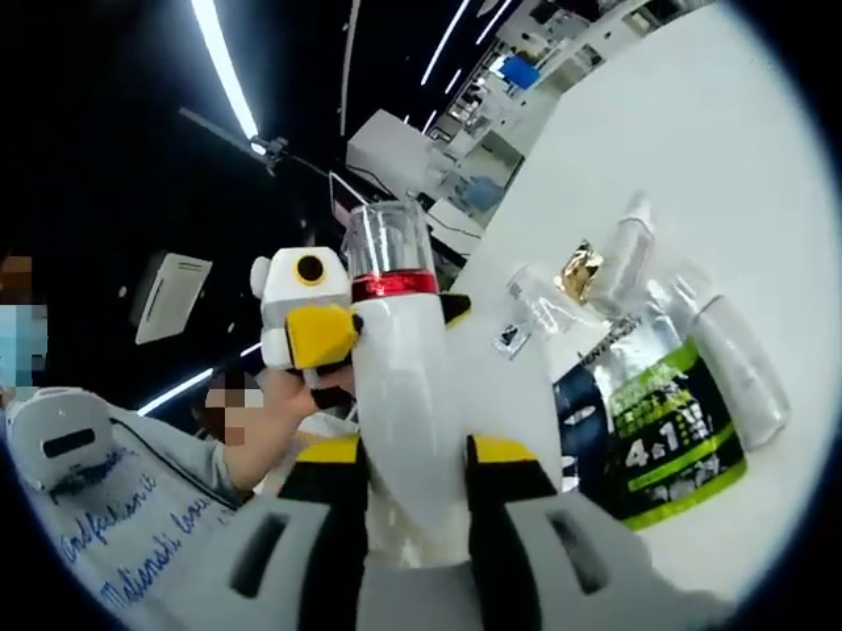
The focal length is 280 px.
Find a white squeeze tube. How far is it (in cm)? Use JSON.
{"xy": [408, 397], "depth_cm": 9.3}
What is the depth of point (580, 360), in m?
0.180
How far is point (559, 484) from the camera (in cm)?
14.1
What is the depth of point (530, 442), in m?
0.189
